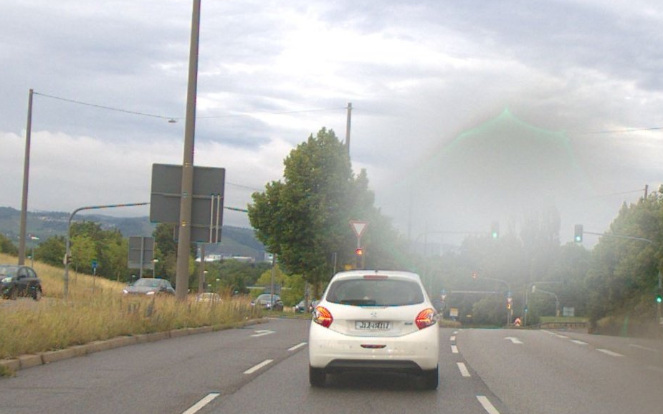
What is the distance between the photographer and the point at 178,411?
1189 centimetres

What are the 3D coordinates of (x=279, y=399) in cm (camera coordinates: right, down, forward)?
(-59, 205, 1290)

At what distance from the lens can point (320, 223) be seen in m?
61.9

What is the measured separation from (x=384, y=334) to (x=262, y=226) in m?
50.3

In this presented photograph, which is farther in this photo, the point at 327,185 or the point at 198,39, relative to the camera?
the point at 327,185

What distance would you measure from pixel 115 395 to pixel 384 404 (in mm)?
3127

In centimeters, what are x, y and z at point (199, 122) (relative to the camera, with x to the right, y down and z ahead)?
(-416, -253, 3693)

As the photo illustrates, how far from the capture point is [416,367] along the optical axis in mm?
13785

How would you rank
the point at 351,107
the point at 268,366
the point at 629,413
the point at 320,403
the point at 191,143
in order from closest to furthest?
1. the point at 629,413
2. the point at 320,403
3. the point at 268,366
4. the point at 191,143
5. the point at 351,107

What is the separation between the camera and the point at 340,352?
13.8m

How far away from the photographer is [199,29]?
36868 mm

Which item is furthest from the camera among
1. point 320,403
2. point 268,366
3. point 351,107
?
point 351,107

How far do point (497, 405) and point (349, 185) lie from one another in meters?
49.8

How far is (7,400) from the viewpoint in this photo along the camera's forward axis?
12370 mm

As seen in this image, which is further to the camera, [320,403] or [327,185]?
[327,185]

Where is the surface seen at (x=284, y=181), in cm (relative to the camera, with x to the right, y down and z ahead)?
(-254, -132, 6381)

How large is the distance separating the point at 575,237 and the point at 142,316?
47917 millimetres

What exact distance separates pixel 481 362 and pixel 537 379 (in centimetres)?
317

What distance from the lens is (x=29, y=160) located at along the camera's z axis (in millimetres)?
70133

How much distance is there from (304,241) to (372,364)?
50.9m

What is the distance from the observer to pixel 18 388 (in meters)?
14.2

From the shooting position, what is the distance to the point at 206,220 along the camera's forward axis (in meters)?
37.1

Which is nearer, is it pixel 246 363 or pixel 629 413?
pixel 629 413
